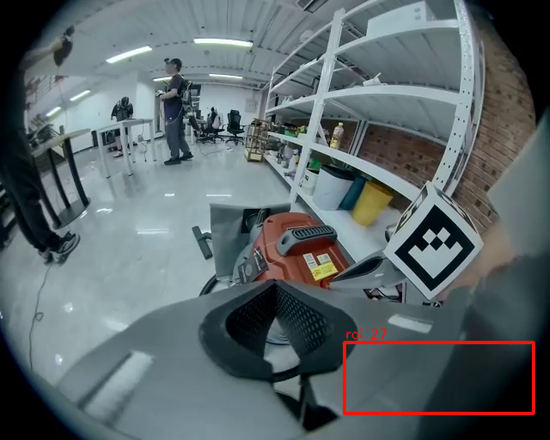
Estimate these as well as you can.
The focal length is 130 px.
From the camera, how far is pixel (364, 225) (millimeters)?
828 mm
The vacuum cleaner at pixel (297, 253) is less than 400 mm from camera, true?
yep
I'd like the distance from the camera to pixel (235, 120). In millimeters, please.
3810 mm
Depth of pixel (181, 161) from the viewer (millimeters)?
1865 mm
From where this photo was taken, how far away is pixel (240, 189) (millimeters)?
1325 mm
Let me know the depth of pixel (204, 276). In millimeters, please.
555 mm
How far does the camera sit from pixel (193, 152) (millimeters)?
2408 mm
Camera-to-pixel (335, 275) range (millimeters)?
226 mm
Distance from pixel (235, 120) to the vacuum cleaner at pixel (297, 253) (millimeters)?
5201 mm
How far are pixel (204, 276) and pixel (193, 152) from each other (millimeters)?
2917 mm
